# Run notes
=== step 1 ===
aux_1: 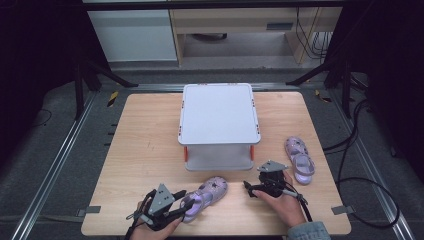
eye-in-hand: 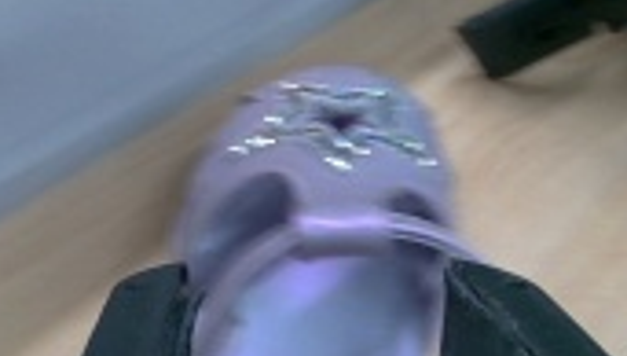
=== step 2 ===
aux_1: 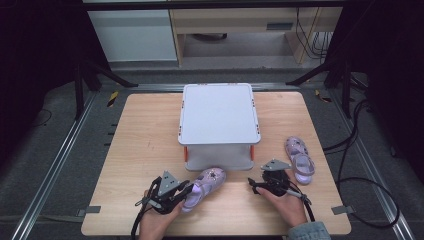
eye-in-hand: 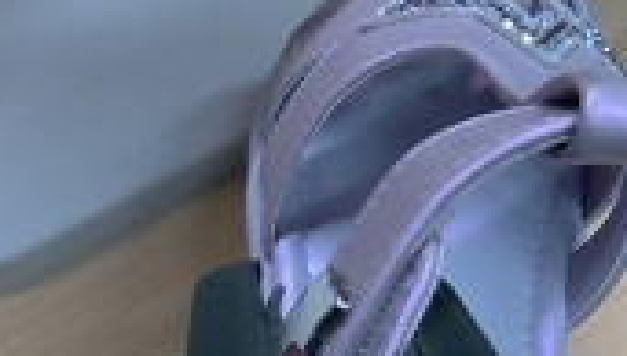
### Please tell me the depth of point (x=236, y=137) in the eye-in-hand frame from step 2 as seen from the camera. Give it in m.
0.210 m

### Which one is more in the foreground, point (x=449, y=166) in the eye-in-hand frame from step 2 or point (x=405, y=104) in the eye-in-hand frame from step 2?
point (x=449, y=166) in the eye-in-hand frame from step 2

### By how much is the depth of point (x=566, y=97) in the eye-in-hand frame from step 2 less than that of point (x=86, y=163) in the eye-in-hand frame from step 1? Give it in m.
0.146 m

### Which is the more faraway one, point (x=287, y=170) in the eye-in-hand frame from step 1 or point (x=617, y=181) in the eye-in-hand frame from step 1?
point (x=617, y=181) in the eye-in-hand frame from step 1

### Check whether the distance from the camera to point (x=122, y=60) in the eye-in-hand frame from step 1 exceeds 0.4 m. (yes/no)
no

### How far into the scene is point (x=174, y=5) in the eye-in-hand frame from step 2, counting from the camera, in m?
0.249 m

